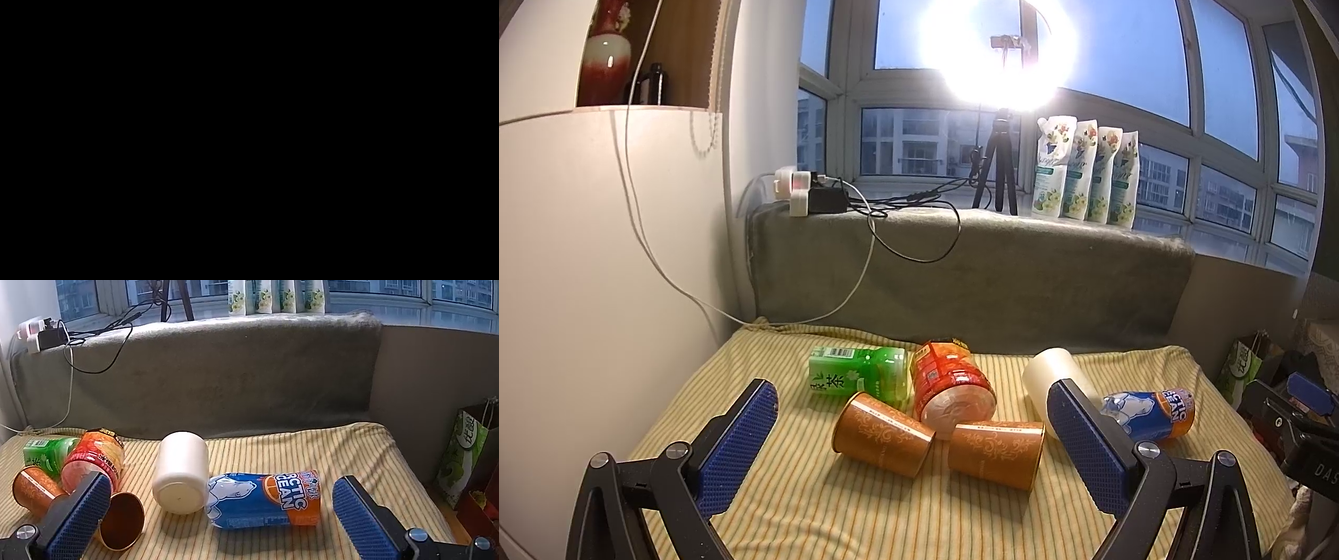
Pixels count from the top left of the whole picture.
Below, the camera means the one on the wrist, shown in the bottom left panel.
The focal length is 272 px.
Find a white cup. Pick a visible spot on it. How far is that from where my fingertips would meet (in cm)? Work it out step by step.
Where the fingertips would meet: at (221, 474), depth ≈ 12.9 cm
White cup: at (181, 474), depth ≈ 29.1 cm
Ahead = object depth - fingertip depth = 29.1 - 12.9 = 16.2 cm
Right of the fingertips ≈ -4.4 cm
Down from the fingertips ≈ 4.6 cm
Straight-line distance = √(ahead² + right² + down²) = √(16.2² + (-4.4)² + 4.6²) = 17.4 cm
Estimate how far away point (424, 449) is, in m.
0.503
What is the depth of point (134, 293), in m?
1.181
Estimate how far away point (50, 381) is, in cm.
51.7
